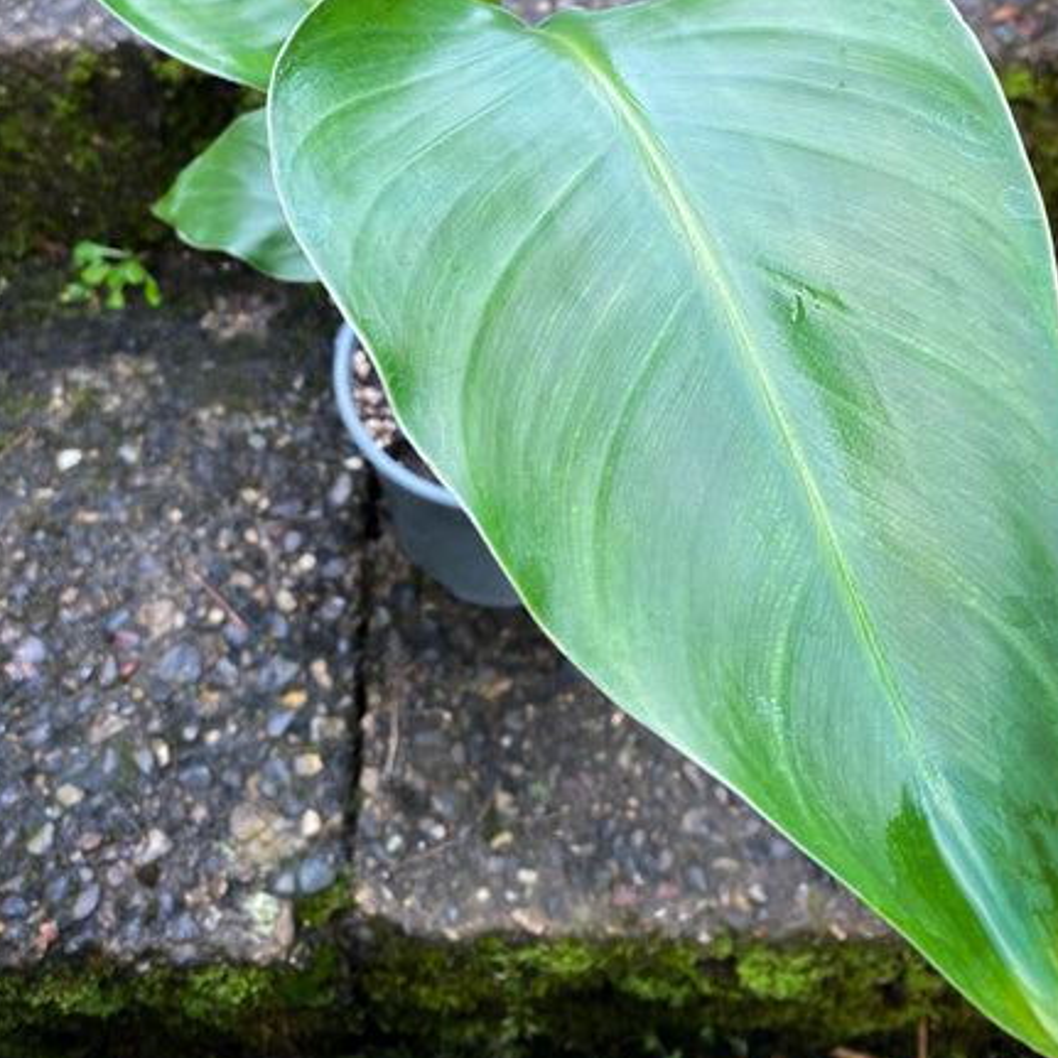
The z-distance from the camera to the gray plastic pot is 60.9 centimeters.
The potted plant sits 43.0 centimeters from the camera.
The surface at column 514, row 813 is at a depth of 63.5 centimeters.
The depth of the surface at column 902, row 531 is 39.6 centimeters.
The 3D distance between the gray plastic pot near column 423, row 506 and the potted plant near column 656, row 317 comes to 20.2 centimeters.
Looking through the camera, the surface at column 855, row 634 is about 39.0 centimeters away.
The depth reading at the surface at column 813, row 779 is 38.1 centimeters.
